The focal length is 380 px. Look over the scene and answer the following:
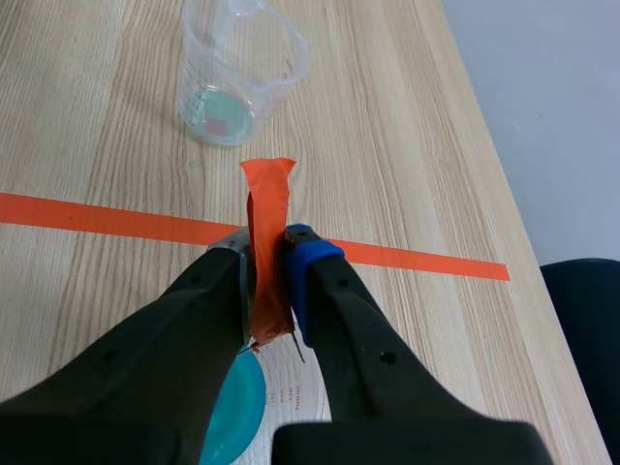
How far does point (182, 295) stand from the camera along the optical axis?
3.18 inches

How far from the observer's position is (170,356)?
0.070 metres

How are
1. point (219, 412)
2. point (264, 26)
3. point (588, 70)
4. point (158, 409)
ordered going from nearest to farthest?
point (158, 409) < point (219, 412) < point (264, 26) < point (588, 70)

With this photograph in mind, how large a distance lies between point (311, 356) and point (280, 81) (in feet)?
0.639

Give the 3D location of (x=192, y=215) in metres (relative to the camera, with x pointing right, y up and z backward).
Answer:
(-0.092, 0.011, -0.283)

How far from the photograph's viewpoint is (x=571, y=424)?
366 millimetres

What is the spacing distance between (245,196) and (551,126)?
79.9 centimetres

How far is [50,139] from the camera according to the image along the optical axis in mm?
259

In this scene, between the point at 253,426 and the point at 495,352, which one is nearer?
the point at 253,426

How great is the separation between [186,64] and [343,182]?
0.568ft

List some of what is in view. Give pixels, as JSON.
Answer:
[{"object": "clear beaker", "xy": [237, 78]}]

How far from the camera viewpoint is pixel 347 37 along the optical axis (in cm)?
48.6

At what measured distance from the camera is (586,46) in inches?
27.72

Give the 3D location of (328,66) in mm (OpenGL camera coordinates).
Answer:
(15, 191, -441)

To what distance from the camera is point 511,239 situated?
1.501ft

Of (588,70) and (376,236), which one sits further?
(588,70)

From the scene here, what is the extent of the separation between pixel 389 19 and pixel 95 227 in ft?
1.677

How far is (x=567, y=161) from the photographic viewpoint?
0.859m
